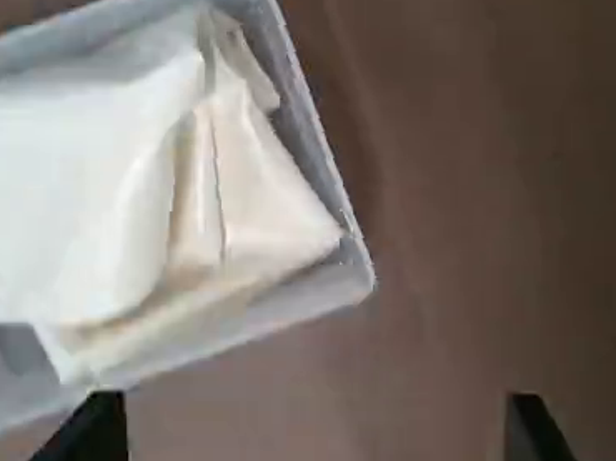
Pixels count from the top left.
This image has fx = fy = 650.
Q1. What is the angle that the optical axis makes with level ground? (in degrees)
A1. 82

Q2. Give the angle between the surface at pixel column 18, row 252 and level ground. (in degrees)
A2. 11

